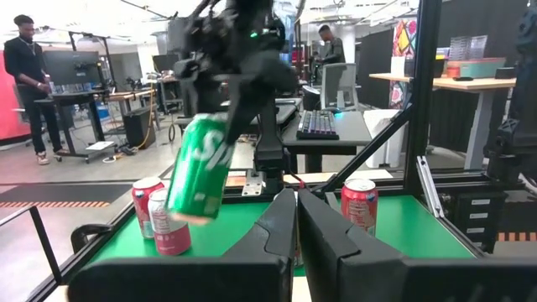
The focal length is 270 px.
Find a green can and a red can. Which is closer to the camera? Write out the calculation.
Green can: pixel (205, 153), depth ≈ 30.5 cm
Red can: pixel (358, 192), depth ≈ 48.0 cm
Compare the depths: 30.5 < 48.0
Closer: green can
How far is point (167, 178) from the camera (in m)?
3.091
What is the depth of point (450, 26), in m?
2.734
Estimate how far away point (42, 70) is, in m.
3.385
